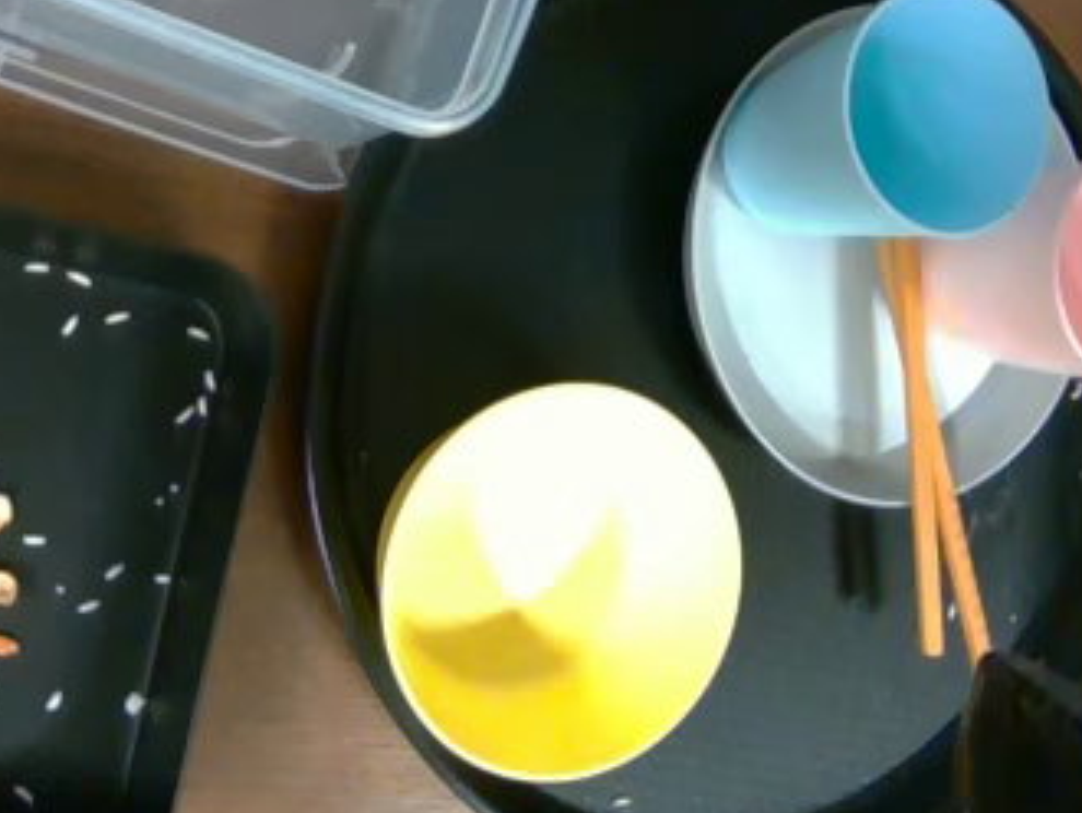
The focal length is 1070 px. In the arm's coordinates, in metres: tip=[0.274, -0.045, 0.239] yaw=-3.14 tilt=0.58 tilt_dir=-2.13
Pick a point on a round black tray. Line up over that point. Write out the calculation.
Round black tray: pixel (503, 286)
Going straight down, the gripper lands at: (185, 464)
Gap right in the image ≈ 0.105 m
Gap up in the image ≈ 0.059 m
Image right, in the arm's axes = (cos(yaw), sin(yaw)) = (cos(-3.14), sin(-3.14)) = (-1.000, -0.002)
Image up, in the arm's axes = (-sin(yaw), cos(yaw)) = (0.002, -1.000)
Move = gap right × image right + gap up × image up = 0.105 × (-1.000, -0.002) + 0.059 × (0.002, -1.000) = (-0.105, -0.059) m
Goal = tip + move = (0.274, -0.045) + (-0.105, -0.059) = (0.169, -0.104) m
Distance to move = √((-0.105)² + (-0.059)²) = 0.120 m
Lined up already (within 0.02 m)? 0.120 ≥ 0.02, so no
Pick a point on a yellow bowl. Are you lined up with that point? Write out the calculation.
Yellow bowl: pixel (562, 529)
Going straight down, the gripper lands at: (185, 464)
Gap right in the image ≈ 0.127 m
Gap up in the image ≈ -0.024 m
Image right, in the arm's axes = (cos(yaw), sin(yaw)) = (cos(-3.14), sin(-3.14)) = (-1.000, -0.002)
Image up, in the arm's axes = (-sin(yaw), cos(yaw)) = (0.002, -1.000)
Move = gap right × image right + gap up × image up = 0.127 × (-1.000, -0.002) + (-0.024) × (0.002, -1.000) = (-0.127, 0.024) m
Goal = tip + move = (0.274, -0.045) + (-0.127, 0.024) = (0.147, -0.021) m
Distance to move = √((-0.127)² + 0.024²) = 0.129 m
Lined up (within 0.02 m)? 0.129 ≥ 0.02, so no
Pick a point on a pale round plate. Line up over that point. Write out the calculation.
Pale round plate: pixel (788, 306)
Going straight down, the gripper lands at: (185, 464)
Gap right in the image ≈ 0.219 m
Gap up in the image ≈ 0.056 m
Image right, in the arm's axes = (cos(yaw), sin(yaw)) = (cos(-3.14), sin(-3.14)) = (-1.000, -0.002)
Image up, in the arm's axes = (-sin(yaw), cos(yaw)) = (0.002, -1.000)
Move = gap right × image right + gap up × image up = 0.219 × (-1.000, -0.002) + 0.056 × (0.002, -1.000) = (-0.219, -0.056) m
Goal = tip + move = (0.274, -0.045) + (-0.219, -0.056) = (0.055, -0.101) m
Distance to move = √((-0.219)² + (-0.056)²) = 0.226 m
Lined up already (within 0.02 m)? 0.226 ≥ 0.02, so no
